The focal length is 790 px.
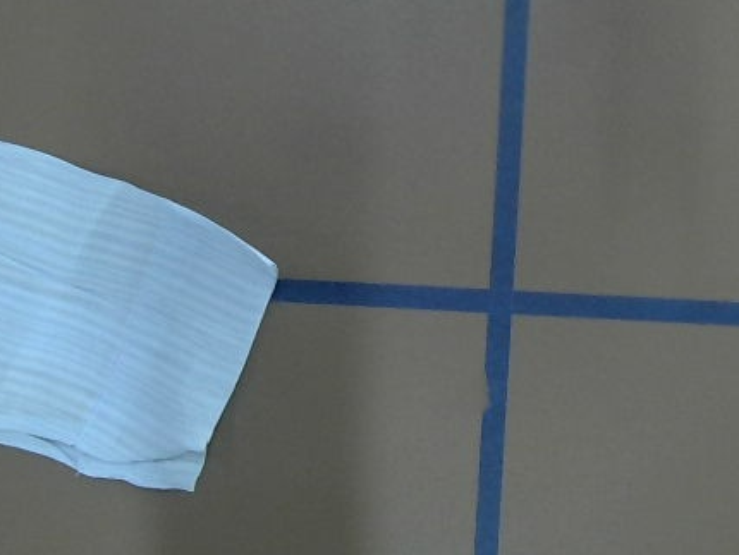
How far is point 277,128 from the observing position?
33.6 cm

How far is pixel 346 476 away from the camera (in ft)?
1.09

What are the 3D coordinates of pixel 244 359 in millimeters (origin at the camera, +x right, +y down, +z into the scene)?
(-52, 35, 336)

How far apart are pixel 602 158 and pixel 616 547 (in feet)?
0.53

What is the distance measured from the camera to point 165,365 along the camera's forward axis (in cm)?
33.9

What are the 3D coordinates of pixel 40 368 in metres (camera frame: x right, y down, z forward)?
(-0.138, 0.039, 0.344)

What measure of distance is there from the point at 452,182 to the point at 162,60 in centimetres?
13.1

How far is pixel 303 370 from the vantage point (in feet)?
1.10

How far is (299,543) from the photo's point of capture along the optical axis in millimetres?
335

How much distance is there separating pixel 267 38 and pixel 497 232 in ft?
0.41

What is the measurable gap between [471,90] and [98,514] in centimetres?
23.8

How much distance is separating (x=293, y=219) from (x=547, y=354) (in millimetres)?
120

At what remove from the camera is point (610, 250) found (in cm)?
32.3

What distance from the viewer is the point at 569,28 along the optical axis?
0.32 metres

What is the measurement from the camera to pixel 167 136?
341 mm

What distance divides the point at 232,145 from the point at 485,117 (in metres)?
0.10

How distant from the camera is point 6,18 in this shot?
1.140 feet

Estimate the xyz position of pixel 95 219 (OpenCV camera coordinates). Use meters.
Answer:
(-0.114, -0.024, 0.342)
